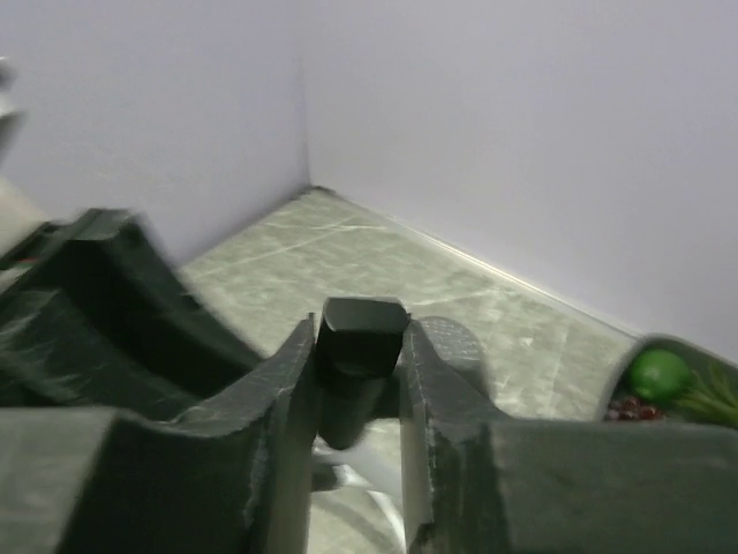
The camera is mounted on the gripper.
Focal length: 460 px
dist the surface at (377,222) to the surface at (526,189)? A rough figure will do.
=> 29 cm
Camera distance of the surface at (476,232)? A rough figure will do.
=> 78 cm
Need the camera-distance difference: the surface at (526,189) minus the surface at (150,249). A rough figure will do.
=> 52 cm
